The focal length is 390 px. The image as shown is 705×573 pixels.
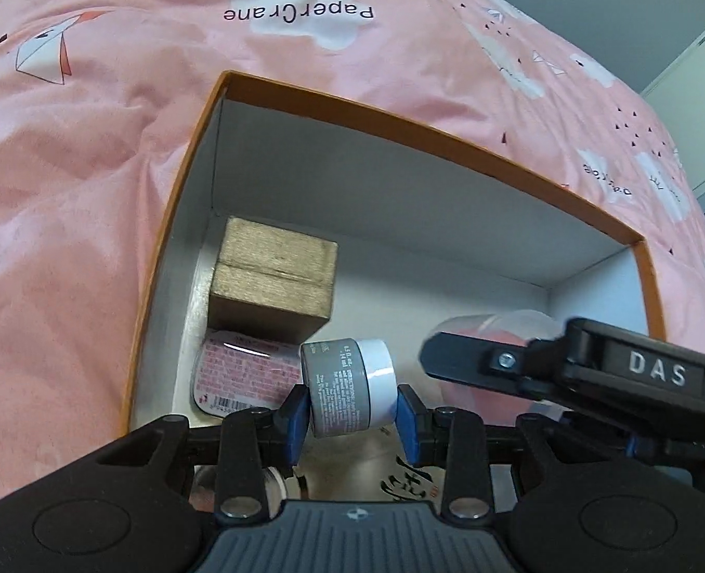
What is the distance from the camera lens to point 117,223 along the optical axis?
0.184 meters

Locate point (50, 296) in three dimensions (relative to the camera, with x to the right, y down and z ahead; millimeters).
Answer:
(-136, 3, 135)

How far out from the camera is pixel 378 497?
0.186m

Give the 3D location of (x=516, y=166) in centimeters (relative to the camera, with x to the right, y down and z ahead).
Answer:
(8.9, -6.6, 19.2)

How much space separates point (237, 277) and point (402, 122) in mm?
106

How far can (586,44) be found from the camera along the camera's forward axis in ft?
5.382

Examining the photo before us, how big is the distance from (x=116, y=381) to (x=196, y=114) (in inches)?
7.83

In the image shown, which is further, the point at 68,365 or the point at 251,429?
the point at 68,365

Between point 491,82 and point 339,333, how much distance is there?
41.2 cm

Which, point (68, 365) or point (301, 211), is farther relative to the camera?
point (301, 211)

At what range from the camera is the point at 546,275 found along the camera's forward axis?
306 millimetres

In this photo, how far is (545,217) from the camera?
22.9 cm

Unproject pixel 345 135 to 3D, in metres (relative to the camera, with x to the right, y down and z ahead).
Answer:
(-0.004, -0.074, 0.181)

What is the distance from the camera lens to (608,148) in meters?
0.626

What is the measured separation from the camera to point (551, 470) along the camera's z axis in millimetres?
65

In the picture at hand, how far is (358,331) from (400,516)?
0.193m

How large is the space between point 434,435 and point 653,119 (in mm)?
1224

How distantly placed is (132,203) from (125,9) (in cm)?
25.8

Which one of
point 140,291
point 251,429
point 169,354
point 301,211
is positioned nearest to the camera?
point 251,429

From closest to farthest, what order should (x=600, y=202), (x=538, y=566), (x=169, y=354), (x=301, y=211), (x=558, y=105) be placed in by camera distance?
(x=538, y=566) < (x=169, y=354) < (x=301, y=211) < (x=600, y=202) < (x=558, y=105)

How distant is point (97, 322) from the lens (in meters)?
0.155

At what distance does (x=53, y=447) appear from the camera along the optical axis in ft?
0.378

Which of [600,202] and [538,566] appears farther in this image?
[600,202]
